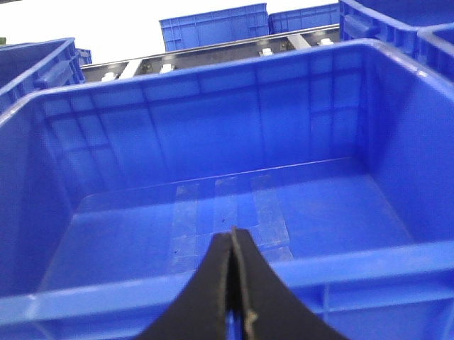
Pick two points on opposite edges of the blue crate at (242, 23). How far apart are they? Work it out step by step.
True span ≈ 36.6 cm
Edges: (163, 36), (267, 18)
Apparent span = √((267 − 163)² + (36 − 18)²) = 106 px
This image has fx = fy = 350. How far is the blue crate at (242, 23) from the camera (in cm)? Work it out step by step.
Distance from the camera = focal length × true span ÷ apparent span = 350 × 36.6 ÷ 106 = 120.8 cm
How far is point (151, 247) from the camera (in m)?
0.40
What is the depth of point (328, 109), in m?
0.43
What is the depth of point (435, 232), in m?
0.31
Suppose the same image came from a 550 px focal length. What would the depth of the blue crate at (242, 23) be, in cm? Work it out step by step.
Distance from the camera = focal length × true span ÷ apparent span = 550 × 36.6 ÷ 106 = 189.9 cm
